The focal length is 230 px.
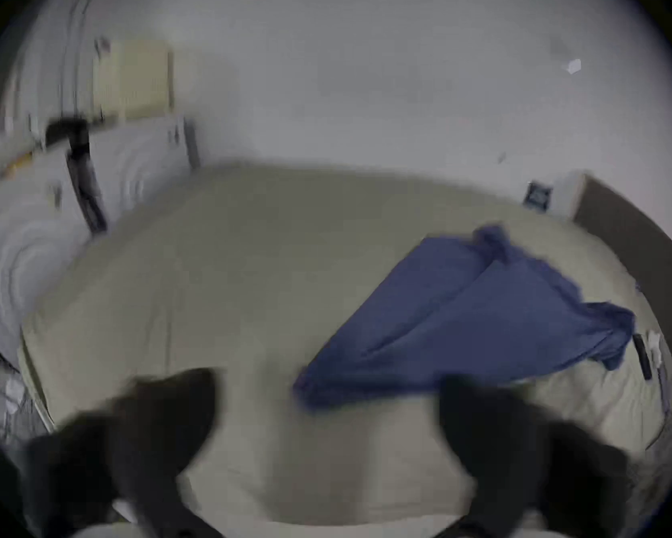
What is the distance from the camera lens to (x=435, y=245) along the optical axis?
0.411 meters

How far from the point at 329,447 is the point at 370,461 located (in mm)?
38

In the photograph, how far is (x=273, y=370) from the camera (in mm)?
218

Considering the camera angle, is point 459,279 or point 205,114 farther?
point 205,114

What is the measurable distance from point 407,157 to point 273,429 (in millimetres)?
1072

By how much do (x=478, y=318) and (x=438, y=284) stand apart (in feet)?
0.268

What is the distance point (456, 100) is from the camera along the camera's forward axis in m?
0.722

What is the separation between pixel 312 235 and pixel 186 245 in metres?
0.251

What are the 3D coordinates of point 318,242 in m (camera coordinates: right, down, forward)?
(-0.031, -0.047, 0.404)

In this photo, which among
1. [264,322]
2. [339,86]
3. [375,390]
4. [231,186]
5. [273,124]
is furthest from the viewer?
[273,124]

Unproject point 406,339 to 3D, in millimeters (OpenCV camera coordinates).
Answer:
(84, 83, 254)

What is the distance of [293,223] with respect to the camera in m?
0.457

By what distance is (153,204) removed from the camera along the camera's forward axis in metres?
0.550

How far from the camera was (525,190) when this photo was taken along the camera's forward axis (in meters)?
0.883

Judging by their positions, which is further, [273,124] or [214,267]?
[273,124]

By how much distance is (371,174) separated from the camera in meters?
0.812

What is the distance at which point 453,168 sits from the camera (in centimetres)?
91.6

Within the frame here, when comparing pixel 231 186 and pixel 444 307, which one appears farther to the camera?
pixel 231 186

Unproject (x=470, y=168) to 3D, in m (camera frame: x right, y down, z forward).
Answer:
(0.640, -0.478, 0.896)

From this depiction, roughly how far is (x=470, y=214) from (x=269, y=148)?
0.927m

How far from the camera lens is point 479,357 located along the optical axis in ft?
0.718

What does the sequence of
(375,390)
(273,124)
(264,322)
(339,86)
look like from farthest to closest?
1. (273,124)
2. (339,86)
3. (264,322)
4. (375,390)

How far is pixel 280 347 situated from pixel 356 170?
2.634 feet
